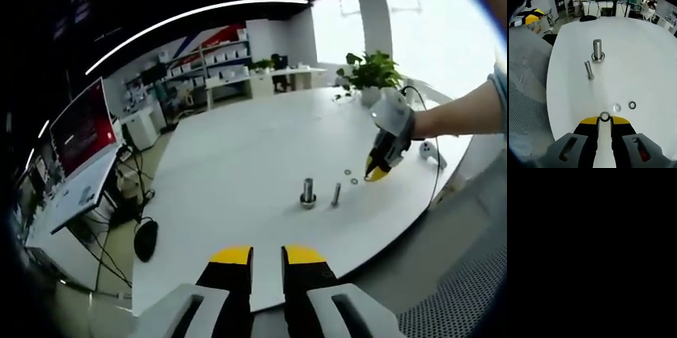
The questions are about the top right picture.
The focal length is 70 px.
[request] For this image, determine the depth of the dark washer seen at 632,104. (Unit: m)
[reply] Maybe 0.15 m.
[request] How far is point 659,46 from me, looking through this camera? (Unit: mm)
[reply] It's roughly 224 mm from the lens.
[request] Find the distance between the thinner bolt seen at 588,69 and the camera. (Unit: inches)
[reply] Somewhere near 6 in.
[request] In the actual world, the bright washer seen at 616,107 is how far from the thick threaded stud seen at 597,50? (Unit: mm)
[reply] Best guess: 141 mm.
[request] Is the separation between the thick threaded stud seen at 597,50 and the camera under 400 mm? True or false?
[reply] True
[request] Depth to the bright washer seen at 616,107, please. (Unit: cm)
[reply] About 16 cm from the camera.
